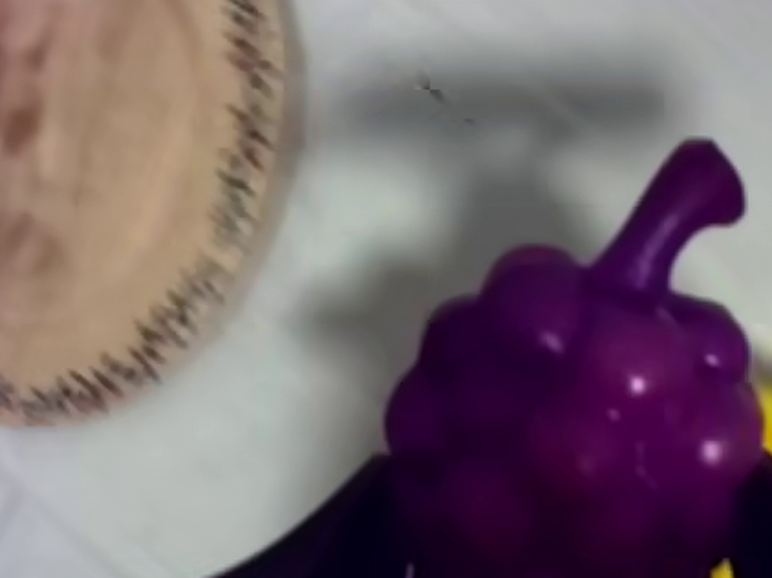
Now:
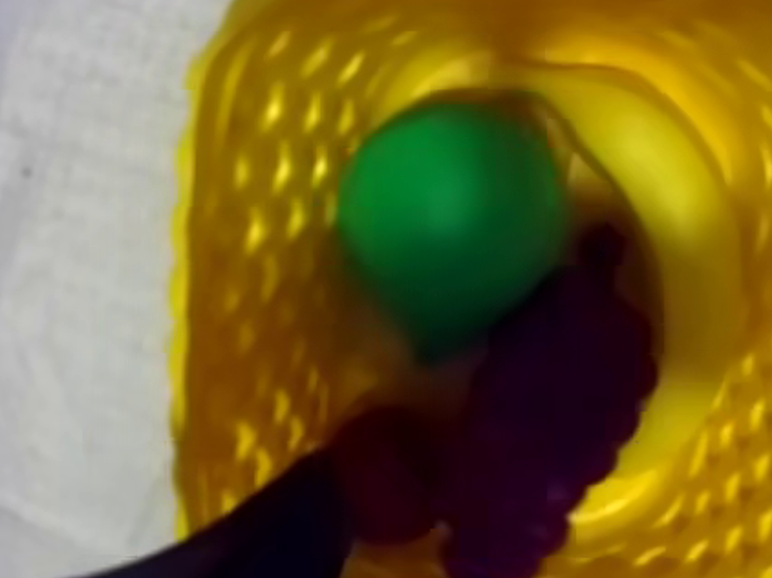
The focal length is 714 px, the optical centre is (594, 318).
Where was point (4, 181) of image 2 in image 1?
[254, 372]
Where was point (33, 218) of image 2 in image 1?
[274, 409]
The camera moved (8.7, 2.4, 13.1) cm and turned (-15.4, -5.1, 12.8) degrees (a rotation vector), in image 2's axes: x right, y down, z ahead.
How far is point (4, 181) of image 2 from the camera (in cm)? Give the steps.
In image 1: (254, 372)
Lens distortion: too large to triangulate
Depth by eye ≈ 19.5 cm
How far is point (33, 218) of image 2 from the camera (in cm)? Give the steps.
In image 1: (274, 409)
Lens distortion: too large to triangulate
Depth by eye ≈ 20.2 cm
